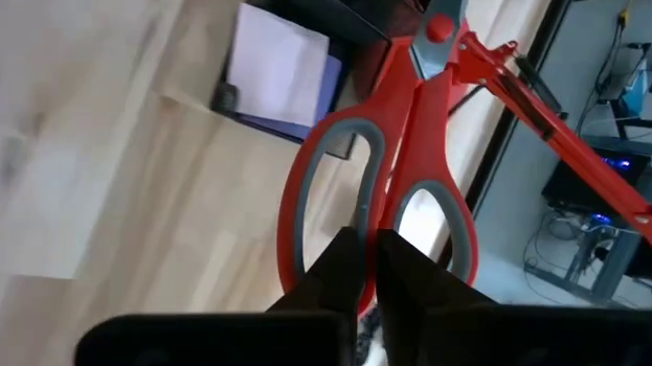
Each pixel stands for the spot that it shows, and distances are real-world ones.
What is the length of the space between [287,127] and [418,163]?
0.183m

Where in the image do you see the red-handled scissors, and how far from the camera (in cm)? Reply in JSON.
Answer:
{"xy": [410, 131], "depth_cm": 12.1}

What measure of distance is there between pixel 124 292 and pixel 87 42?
0.178 meters

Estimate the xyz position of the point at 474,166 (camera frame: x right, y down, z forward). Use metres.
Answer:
(0.206, -0.022, 0.467)

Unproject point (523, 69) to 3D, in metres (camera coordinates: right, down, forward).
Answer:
(0.171, -0.098, 0.288)

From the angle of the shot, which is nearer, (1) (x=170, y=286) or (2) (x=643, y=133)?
(1) (x=170, y=286)

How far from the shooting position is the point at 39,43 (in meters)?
0.197

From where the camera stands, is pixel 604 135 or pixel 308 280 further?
pixel 604 135

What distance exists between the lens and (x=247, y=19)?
9.67 inches

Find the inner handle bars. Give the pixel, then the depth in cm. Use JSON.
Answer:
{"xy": [375, 209], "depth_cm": 10.6}

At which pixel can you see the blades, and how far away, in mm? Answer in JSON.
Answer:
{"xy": [444, 14], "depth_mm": 124}

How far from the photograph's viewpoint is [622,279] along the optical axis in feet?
8.122

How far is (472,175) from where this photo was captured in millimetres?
469

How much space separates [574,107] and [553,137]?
3011 millimetres

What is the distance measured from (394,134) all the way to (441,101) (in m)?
0.025

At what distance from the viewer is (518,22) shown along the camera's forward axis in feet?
1.426

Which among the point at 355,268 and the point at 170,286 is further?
the point at 170,286

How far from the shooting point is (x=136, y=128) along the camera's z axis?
0.235 metres

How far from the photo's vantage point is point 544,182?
251.4 centimetres

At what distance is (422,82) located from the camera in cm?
12.3
